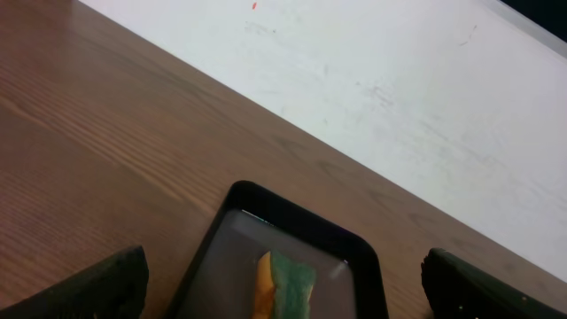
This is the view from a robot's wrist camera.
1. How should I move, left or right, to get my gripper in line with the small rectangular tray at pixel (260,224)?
Left.
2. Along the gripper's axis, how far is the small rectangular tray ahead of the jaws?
Around 7.9 in.
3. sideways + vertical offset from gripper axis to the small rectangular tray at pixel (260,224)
1.1 in left, 5.7 in down.
